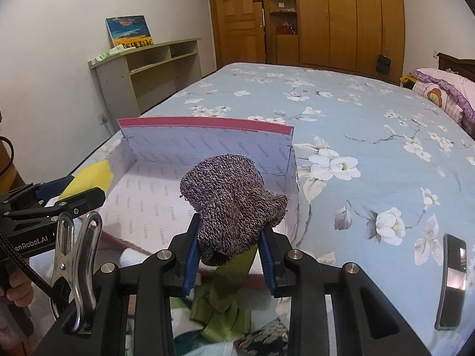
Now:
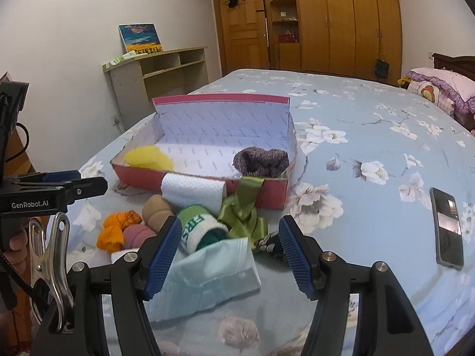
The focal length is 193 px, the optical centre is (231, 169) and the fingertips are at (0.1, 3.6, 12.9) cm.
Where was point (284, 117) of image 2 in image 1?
[284, 150]
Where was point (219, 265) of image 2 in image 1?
out of view
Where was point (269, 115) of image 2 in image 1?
[264, 147]
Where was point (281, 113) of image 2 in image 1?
[280, 145]
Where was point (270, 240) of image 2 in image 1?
[253, 345]
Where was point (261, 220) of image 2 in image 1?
[243, 311]
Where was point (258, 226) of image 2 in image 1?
[239, 317]
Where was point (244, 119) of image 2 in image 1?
[230, 150]
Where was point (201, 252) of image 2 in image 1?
out of view
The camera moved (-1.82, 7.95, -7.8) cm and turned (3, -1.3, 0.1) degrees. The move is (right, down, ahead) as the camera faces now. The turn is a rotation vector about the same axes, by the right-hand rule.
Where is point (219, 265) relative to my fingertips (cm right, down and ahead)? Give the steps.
In image 1: out of view, so can't triangulate
Estimated depth ≈ 15.3 cm
Right of the camera ≈ -1.1 cm
Down from the camera ≈ 8.4 cm
Offset = (right, down, depth) − fingertips = (-1.1, 8.4, 15.3) − (0.1, 3.6, 12.9) = (-1.2, 4.8, 2.4) cm
Would the fingertips close on that exact spot? no
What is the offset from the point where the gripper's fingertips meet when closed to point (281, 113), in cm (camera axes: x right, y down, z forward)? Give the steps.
In image 1: (280, 145)
Lens distortion: too large to triangulate
Estimated depth ≈ 31.3 cm
Right of the camera ≈ 8.5 cm
Down from the camera ≈ -9.7 cm
Offset = (right, down, depth) − fingertips = (8.5, -9.7, 31.3) − (0.1, 3.6, 12.9) = (8.4, -13.3, 18.4) cm
Would the fingertips close on that exact spot? no
